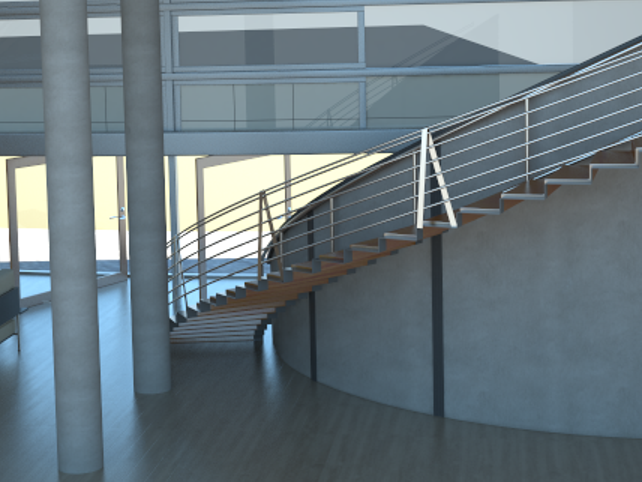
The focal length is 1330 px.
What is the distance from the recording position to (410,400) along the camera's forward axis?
12629mm

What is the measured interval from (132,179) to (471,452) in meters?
4.22

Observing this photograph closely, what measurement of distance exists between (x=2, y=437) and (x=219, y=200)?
566 cm

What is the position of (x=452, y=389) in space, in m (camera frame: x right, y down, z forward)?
(1.19, 1.34, 12.32)

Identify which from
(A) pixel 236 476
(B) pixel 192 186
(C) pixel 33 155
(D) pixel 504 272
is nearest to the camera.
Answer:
(A) pixel 236 476

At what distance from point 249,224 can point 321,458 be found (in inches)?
263

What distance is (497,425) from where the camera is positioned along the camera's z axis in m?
12.1

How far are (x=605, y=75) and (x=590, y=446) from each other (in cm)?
315

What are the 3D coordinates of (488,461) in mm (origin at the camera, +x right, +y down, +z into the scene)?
(1376, 1809, 11217)

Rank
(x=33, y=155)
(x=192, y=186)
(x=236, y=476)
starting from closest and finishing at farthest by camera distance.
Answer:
(x=236, y=476)
(x=33, y=155)
(x=192, y=186)

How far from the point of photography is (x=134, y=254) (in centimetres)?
1314

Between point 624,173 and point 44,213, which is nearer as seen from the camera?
point 624,173

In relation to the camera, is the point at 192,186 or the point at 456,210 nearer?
the point at 456,210

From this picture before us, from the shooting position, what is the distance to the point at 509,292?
11.9 metres

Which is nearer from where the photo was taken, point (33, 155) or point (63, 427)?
point (63, 427)

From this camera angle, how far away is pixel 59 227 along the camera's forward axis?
10.7 metres

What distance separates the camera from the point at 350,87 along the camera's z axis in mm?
16651

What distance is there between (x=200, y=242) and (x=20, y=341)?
8.74 ft

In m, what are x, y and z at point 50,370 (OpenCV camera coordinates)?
(-2.90, 1.37, 14.28)

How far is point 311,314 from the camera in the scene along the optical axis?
13.6 m

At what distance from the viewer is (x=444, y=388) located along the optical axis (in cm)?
1237

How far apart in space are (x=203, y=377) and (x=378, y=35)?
16.9 feet

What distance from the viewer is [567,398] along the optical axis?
11846 mm
